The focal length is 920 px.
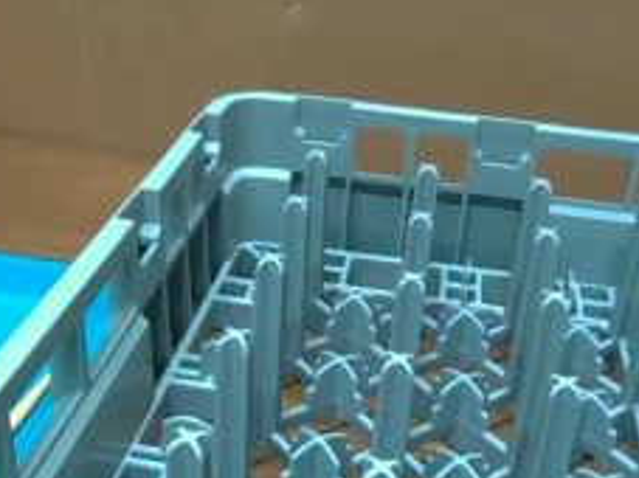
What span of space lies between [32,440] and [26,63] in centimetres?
40.9

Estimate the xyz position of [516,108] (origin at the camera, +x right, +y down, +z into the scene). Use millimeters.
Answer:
(127, -84, 581)

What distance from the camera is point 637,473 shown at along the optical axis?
0.356 m

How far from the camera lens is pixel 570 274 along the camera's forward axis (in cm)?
47.4

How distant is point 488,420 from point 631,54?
270 millimetres

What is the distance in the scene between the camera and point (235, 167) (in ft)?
1.566

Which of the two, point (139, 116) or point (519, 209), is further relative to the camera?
point (139, 116)

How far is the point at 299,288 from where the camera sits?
0.451 m

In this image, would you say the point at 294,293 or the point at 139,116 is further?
the point at 139,116

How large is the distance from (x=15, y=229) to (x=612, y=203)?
0.346m

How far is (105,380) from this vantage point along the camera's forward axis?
0.327m

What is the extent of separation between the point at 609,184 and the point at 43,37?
1.285 ft

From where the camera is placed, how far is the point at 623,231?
0.465 metres

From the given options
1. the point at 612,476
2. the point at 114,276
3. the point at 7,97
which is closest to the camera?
the point at 114,276

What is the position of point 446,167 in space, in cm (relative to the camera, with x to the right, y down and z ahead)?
(6.9, -3.9, 48.9)

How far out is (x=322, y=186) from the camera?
48.0 centimetres

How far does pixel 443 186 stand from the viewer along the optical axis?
0.478 metres

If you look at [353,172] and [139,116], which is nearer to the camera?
[353,172]

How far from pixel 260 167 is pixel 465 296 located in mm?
128

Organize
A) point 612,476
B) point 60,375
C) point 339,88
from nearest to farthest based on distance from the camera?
point 60,375, point 612,476, point 339,88

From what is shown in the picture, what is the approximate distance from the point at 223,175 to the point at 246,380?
0.555 feet

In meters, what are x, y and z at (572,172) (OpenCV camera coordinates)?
(0.141, -0.037, 0.501)

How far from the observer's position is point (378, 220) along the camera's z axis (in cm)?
49.4
